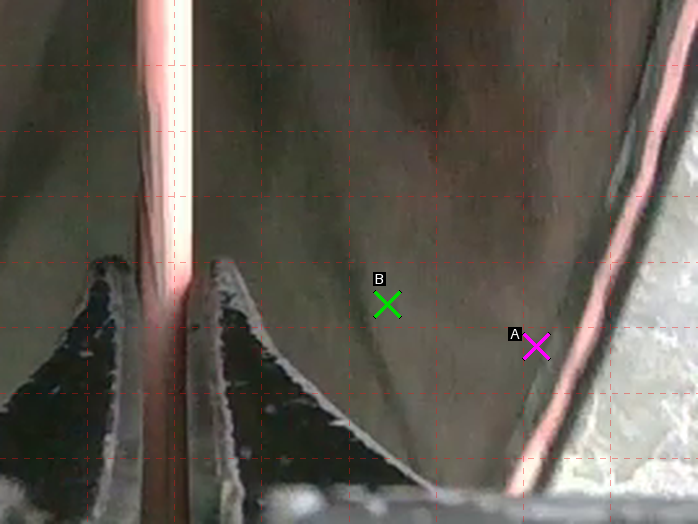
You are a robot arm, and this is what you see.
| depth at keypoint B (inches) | 8.4 |
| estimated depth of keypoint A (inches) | 8.7 |
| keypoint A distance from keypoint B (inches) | 1.2 |
